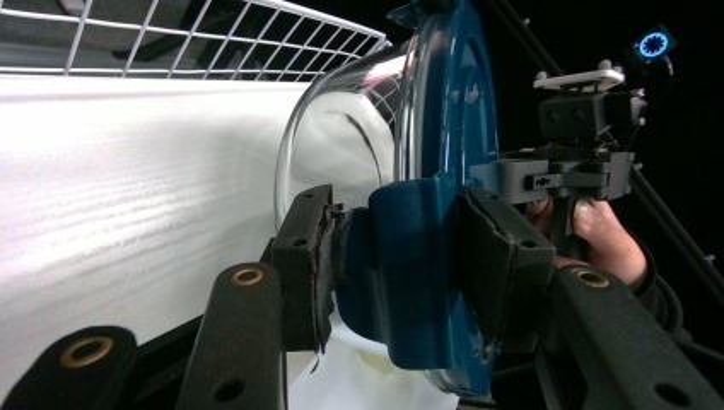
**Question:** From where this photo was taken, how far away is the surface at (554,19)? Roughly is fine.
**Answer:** Looks like 1001 mm.

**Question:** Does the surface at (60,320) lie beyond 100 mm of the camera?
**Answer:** yes

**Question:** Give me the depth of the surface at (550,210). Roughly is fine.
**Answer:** I'd say 275 mm.

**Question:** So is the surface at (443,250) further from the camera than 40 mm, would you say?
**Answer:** yes

